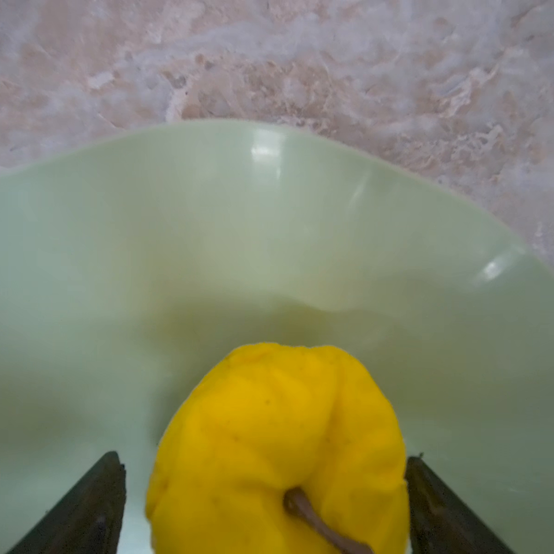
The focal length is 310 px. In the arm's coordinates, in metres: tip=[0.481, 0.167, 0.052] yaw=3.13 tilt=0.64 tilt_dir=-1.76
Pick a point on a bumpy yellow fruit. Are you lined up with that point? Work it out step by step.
Bumpy yellow fruit: at (278, 446)
Where the gripper would land, going straight down: (273, 469)
Gap right in the image ≈ -0.002 m
Gap up in the image ≈ 0.013 m
Image right, in the arm's axes = (cos(yaw), sin(yaw)) = (cos(3.13), sin(3.13)) = (-1.000, 0.012)
Image up, in the arm's axes = (-sin(yaw), cos(yaw)) = (-0.012, -1.000)
Move = gap right * image right + gap up * image up = -0.002 * (-1.000, 0.012) + 0.013 * (-0.012, -1.000) = (0.002, -0.013) m
Target = tip + move = (0.481, 0.167) + (0.002, -0.013) = (0.483, 0.154) m
Length of the move = sqrt(0.002^2 + (-0.013)^2) = 0.013 m
Lined up (within 0.02 m)? 0.013 < 0.02, so yes
